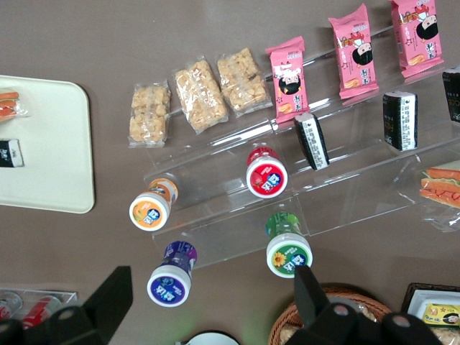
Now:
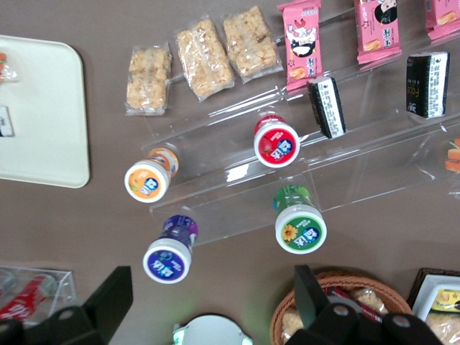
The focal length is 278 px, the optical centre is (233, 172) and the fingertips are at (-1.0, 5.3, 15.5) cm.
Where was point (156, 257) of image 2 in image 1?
[158, 283]
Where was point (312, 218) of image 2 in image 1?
[298, 245]
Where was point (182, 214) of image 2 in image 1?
[182, 240]
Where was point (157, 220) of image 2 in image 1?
[158, 245]
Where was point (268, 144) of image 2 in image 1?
[259, 177]
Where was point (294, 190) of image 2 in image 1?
[284, 218]
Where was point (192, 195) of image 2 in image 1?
[192, 223]
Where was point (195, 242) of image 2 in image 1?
[195, 266]
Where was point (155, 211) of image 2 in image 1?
[157, 238]
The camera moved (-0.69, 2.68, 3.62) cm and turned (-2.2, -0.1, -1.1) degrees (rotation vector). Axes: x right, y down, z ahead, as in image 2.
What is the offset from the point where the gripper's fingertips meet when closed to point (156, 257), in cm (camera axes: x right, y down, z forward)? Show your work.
Same point in image 1: (158, 283)
Lens distortion: small
With the camera's turn undone = (158, 283) rotated by (2.2, 0.1, 1.1) degrees = (158, 269)
Parallax in y = 269 - 257 = 12 px
Pixels from centre = 269 - 172 = 97 px
Depth = (focal length * move down - pixels from centre * move ahead) / parallax = (278 * 2.68 - 97 * 3.62) / 12 = (745.04 - 351.14) / 12 = 393.9 / 12 = 32.8 cm
Right of the camera = (x - centre x) * depth / focal length = (156 - 233) * 32.8 / 278 = -9.1 cm
Down from the camera = (y - centre y) * depth / focal length = (257 - 172) * 32.8 / 278 = 10.0 cm
Offset = (right, down, depth) - fingertips = (-9.1, 10.0, 32.8) - (-1.0, 5.3, 15.5) = (-8.1, 4.7, 17.3) cm
If I closed now, would that point be between the fingertips? no
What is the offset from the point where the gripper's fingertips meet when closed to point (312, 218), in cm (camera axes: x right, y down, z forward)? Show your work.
Same point in image 1: (298, 245)
Lens distortion: small
With the camera's turn undone = (298, 245) rotated by (2.2, 0.1, 1.1) degrees = (297, 235)
Parallax in y = 235 - 218 = 17 px
Pixels from centre = 235 - 172 = 63 px
Depth = (focal length * move down - pixels from centre * move ahead) / parallax = (278 * 2.68 - 63 * 3.62) / 17 = (745.04 - 228.06) / 17 = 516.98 / 17 = 30.4 cm
Right of the camera = (x - centre x) * depth / focal length = (312 - 233) * 30.4 / 278 = 8.6 cm
Down from the camera = (y - centre y) * depth / focal length = (218 - 172) * 30.4 / 278 = 5.0 cm
Offset = (right, down, depth) - fingertips = (8.6, 5.0, 30.4) - (-1.0, 5.3, 15.5) = (9.6, -0.3, 14.9) cm
If I closed now, would that point be between the fingertips? no
